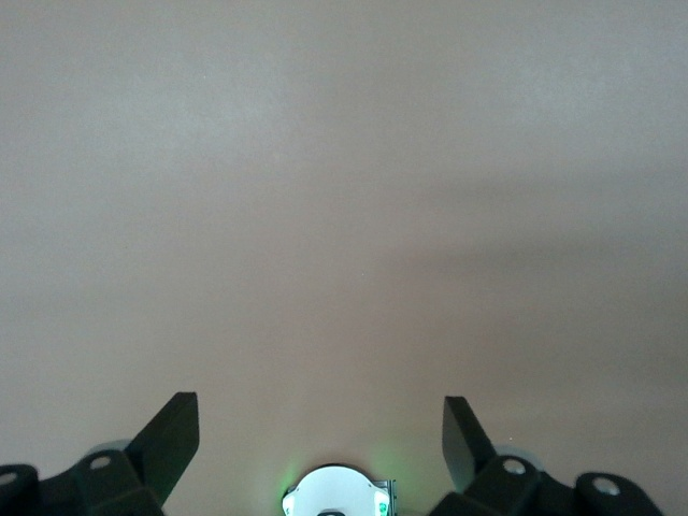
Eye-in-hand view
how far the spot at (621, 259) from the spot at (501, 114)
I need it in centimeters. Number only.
27.9
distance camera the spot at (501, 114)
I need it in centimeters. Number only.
55.4
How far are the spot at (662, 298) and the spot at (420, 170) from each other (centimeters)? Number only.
41.4
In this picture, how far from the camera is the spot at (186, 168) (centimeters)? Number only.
57.8
